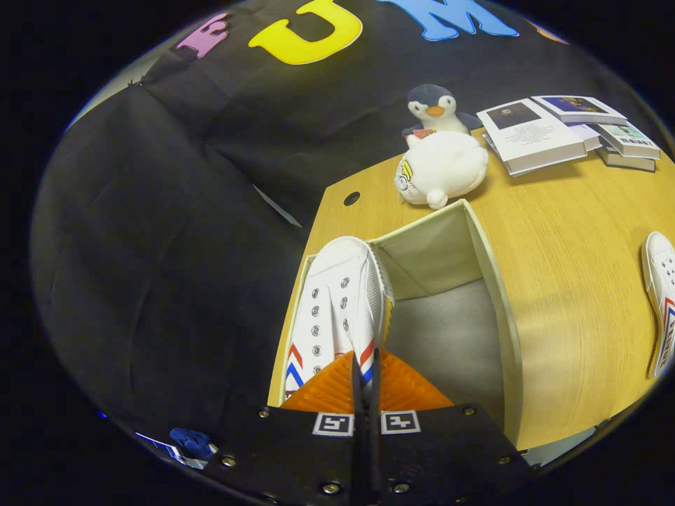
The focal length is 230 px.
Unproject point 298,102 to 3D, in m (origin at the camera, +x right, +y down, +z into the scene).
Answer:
(-0.143, -0.547, 0.575)

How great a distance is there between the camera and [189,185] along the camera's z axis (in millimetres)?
689

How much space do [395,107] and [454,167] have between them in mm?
396

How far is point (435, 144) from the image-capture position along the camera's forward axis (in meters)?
0.34

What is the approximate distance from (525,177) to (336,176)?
647 mm

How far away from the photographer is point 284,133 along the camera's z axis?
0.69 m

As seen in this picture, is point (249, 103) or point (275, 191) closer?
point (249, 103)

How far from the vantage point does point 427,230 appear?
0.20 metres

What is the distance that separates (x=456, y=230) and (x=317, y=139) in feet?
2.22

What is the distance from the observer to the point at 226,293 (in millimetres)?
775

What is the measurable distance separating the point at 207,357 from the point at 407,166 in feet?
2.97

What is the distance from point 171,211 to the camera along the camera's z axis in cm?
64.2

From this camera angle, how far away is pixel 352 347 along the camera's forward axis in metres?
0.14

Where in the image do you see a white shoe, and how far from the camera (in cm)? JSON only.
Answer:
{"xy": [335, 309], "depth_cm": 16.3}

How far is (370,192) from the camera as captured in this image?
2.019ft

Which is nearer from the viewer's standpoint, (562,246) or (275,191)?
(562,246)

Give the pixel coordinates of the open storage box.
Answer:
(507,330)

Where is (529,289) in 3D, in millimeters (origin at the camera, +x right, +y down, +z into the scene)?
(247, 53, 219)

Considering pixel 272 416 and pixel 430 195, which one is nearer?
pixel 272 416
